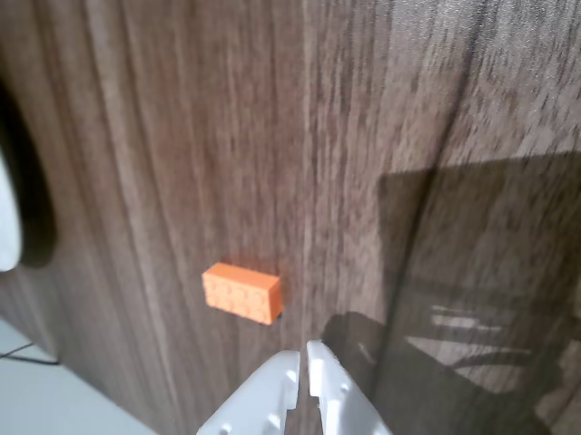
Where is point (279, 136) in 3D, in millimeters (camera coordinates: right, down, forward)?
(5, -36, 111)

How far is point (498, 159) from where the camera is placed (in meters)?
0.081

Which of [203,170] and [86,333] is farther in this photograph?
[86,333]

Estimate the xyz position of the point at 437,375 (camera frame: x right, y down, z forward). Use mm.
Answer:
(62, 50, 114)

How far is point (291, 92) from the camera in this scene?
103mm

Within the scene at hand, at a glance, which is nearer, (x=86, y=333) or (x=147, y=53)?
(x=147, y=53)

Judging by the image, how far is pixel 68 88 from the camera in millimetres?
164

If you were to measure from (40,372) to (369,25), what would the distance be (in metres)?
0.494

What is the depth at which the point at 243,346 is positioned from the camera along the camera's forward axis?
168mm

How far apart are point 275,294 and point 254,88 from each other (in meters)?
0.080

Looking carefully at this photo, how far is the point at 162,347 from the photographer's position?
0.707 feet

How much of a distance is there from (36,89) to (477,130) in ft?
0.713

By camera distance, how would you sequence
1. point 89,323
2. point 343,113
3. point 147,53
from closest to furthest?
point 343,113, point 147,53, point 89,323

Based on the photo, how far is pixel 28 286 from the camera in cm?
31.8

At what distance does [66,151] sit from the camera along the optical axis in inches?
7.36

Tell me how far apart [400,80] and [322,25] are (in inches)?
1.09

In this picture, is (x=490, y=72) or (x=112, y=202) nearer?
(x=490, y=72)

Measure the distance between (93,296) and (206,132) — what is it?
0.593 ft

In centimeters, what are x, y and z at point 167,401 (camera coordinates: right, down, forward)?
(-7.5, 12.7, 24.4)

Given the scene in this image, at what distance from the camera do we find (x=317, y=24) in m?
0.091

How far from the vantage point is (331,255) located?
0.118 metres

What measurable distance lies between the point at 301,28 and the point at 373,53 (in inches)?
0.92

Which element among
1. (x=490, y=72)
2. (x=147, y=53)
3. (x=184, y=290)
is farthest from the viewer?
(x=184, y=290)
